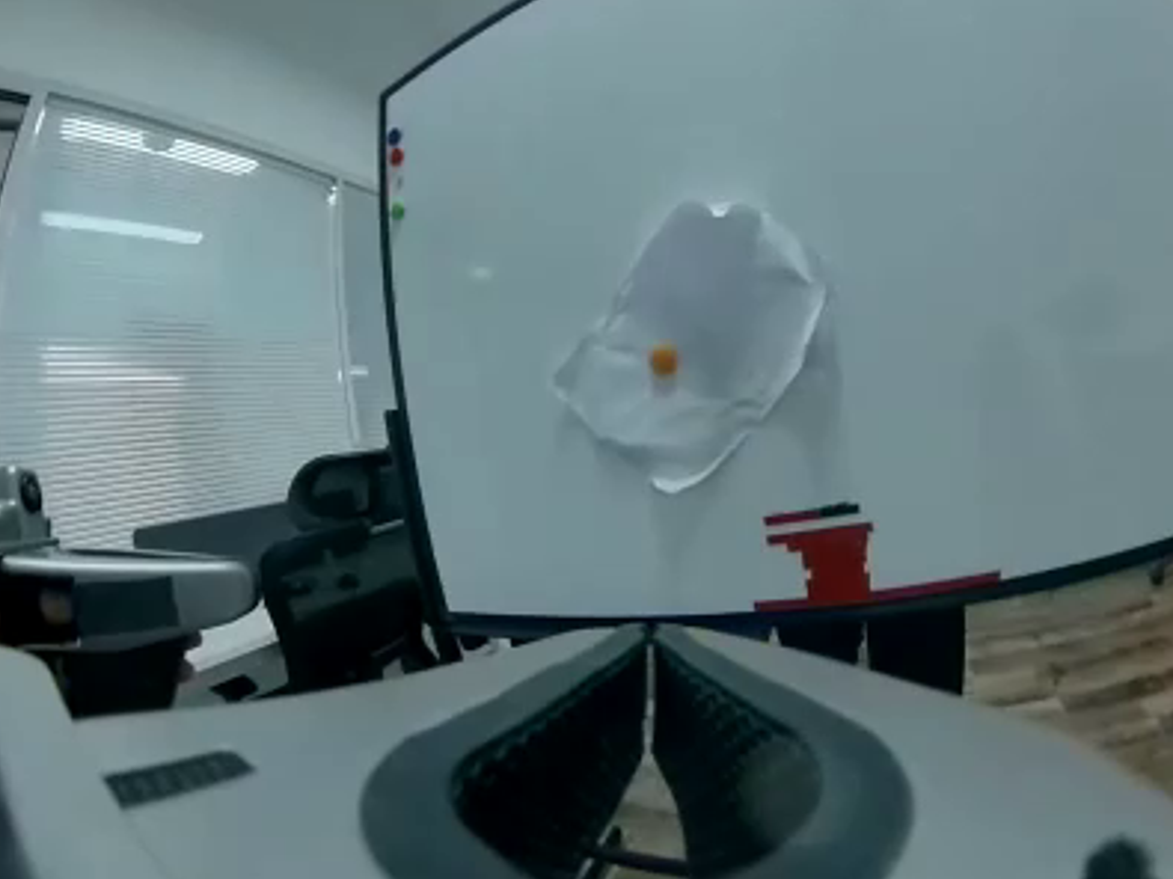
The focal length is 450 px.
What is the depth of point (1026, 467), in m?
0.35
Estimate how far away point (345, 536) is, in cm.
82.8
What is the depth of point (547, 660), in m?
0.09
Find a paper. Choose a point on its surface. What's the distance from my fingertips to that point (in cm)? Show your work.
Where the fingertips would meet: at (619, 617), depth ≈ 10.7 cm
Paper: at (696, 340), depth ≈ 46.0 cm
Ahead = object depth − fingertip depth = 46.0 − 10.7 = 35.3 cm
Right of the fingertips ≈ 5.8 cm
Down from the fingertips ≈ -12.3 cm
Total distance = √(ahead² + right² + down²) = √(35.3² + 5.8² + (-12.3)²) = 37.8 cm
